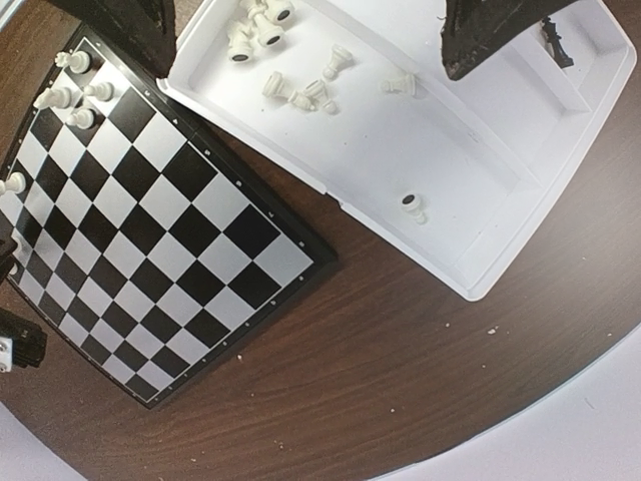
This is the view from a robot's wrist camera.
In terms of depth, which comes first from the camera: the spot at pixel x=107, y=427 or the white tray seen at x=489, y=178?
white tray seen at x=489, y=178
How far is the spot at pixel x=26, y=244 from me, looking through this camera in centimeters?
24.9
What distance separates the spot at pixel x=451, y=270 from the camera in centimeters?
26.4
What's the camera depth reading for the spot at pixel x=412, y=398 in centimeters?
32.6
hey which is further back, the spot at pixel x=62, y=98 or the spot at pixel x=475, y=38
spot at pixel x=62, y=98
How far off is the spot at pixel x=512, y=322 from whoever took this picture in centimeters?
29.5
